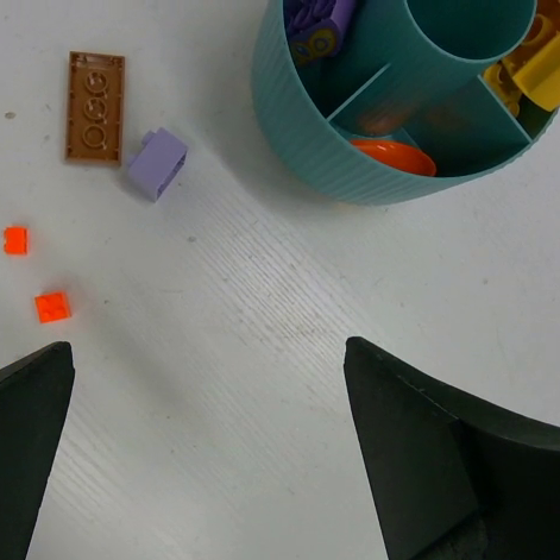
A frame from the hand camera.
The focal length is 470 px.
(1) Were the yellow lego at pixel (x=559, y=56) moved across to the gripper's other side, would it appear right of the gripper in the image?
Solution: no
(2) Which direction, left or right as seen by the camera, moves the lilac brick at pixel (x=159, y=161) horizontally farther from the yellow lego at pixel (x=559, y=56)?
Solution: left
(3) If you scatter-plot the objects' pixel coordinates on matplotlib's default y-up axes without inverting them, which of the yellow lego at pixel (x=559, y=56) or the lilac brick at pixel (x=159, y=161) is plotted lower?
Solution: the yellow lego
